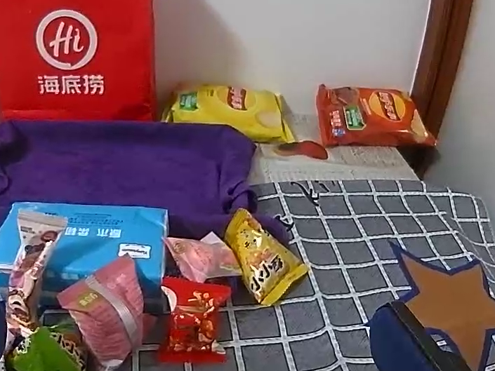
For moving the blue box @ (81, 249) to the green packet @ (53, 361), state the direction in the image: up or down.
down
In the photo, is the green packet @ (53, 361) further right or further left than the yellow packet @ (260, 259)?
left
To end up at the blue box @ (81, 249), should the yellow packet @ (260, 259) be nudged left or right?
left
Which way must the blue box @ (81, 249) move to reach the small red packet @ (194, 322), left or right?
right
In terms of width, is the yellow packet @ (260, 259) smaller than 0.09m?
yes
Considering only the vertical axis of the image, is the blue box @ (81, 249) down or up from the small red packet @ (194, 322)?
up
